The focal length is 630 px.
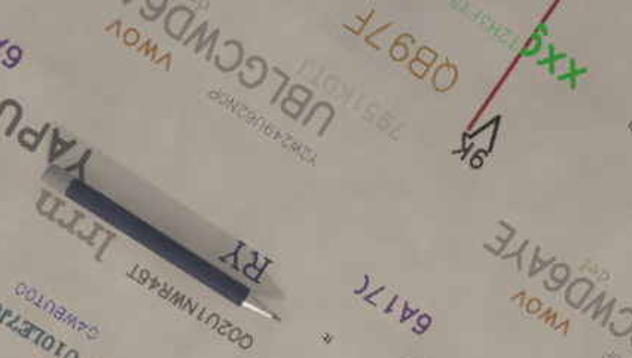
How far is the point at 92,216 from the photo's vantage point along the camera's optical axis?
31.4 cm

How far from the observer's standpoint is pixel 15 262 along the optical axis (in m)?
0.307

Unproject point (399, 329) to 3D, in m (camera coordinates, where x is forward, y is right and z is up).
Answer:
(0.347, 0.044, -0.082)

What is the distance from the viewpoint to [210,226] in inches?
12.83

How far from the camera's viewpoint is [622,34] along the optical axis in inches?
14.27

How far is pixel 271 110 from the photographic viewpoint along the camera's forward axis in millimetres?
330

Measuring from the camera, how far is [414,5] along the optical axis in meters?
0.342

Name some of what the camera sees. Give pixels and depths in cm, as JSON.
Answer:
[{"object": "marker", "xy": [153, 239], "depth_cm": 31.0}]

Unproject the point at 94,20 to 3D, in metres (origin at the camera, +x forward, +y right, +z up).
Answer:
(0.312, -0.113, 0.081)

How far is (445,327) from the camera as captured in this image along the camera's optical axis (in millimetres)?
351

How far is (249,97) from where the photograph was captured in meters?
0.328
